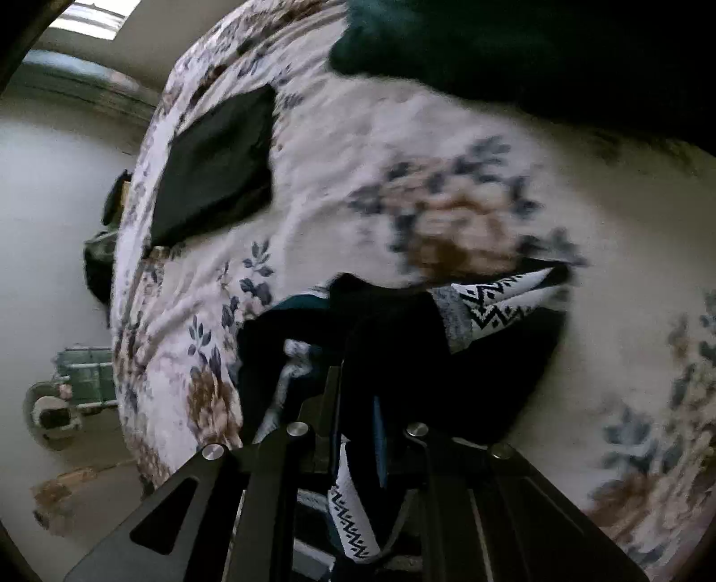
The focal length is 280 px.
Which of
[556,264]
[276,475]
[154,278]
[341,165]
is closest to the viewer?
[276,475]

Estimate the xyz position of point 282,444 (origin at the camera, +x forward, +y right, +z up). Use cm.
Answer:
(6.8, -2.0, -3.8)

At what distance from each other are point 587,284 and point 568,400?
0.087 m

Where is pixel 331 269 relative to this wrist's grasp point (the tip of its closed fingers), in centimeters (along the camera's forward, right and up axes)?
(12.7, -2.1, 7.0)

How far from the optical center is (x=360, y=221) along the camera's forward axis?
242 mm

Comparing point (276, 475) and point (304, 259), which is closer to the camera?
point (276, 475)

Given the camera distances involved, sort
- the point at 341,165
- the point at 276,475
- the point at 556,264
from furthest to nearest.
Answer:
the point at 341,165 → the point at 556,264 → the point at 276,475

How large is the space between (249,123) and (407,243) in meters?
0.299

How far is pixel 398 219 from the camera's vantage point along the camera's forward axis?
0.738 ft

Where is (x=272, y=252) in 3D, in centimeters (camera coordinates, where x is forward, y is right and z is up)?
(29.4, -9.0, 5.9)

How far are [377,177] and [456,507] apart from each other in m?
0.247

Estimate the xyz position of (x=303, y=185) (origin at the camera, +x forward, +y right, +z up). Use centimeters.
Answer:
(27.3, -5.3, 12.9)

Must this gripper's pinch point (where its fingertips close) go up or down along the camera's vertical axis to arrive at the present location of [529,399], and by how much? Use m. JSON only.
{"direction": "down", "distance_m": 0.034}

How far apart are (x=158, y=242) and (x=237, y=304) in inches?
10.20

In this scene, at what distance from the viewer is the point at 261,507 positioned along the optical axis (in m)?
0.045

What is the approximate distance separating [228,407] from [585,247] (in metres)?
0.428

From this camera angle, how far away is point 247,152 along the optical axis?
305 millimetres

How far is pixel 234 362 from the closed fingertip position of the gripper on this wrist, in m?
0.246

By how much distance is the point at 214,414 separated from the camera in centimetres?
34.5

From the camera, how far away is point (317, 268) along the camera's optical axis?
263mm

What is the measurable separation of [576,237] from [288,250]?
26.8 cm

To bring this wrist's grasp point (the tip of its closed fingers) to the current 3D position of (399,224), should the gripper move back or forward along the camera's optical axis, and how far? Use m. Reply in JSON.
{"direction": "forward", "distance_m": 0.095}

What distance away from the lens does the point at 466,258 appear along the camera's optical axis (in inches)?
7.76

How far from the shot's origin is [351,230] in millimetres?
246

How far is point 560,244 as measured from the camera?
6.20 inches

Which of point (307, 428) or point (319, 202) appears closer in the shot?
point (307, 428)

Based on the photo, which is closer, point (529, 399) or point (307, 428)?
point (307, 428)
